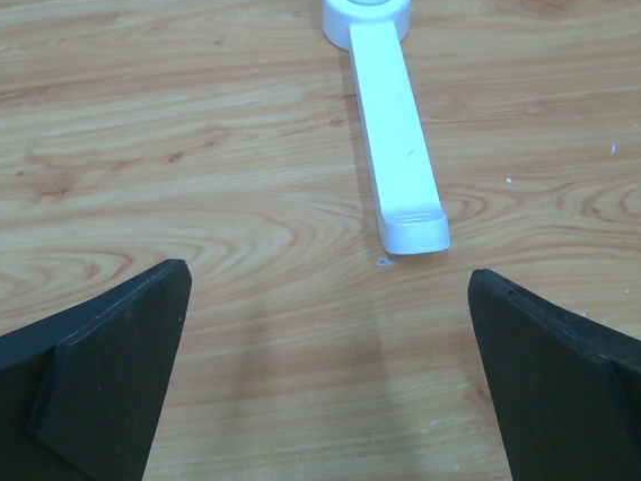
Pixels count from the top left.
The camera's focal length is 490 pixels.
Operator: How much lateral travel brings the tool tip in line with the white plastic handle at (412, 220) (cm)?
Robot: 3.6 centimetres right
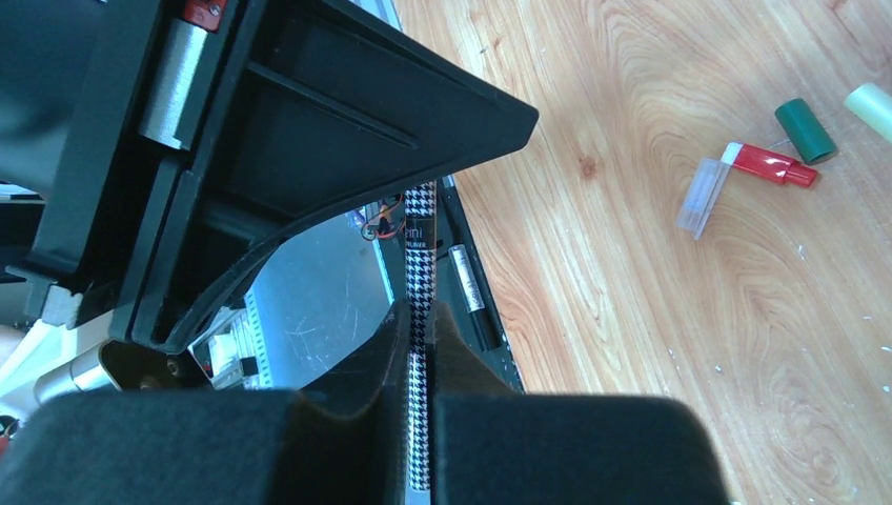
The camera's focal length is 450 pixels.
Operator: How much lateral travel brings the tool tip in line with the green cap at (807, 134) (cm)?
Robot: 17.8 centimetres right
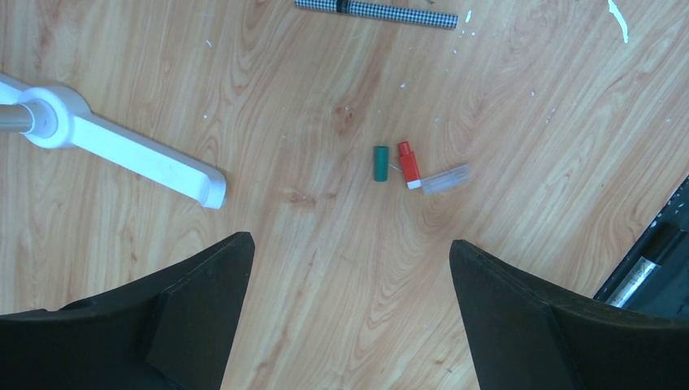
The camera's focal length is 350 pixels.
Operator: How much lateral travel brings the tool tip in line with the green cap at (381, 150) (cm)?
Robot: 2.4 centimetres right
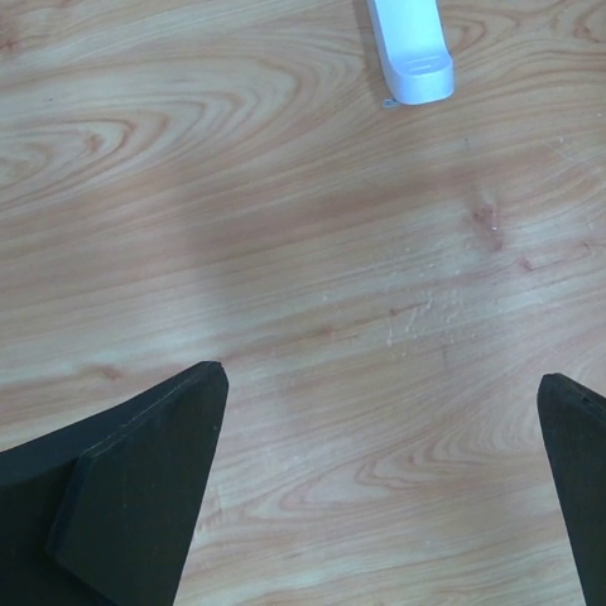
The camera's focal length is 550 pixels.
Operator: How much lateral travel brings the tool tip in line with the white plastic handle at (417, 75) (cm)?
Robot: 1.4 centimetres right
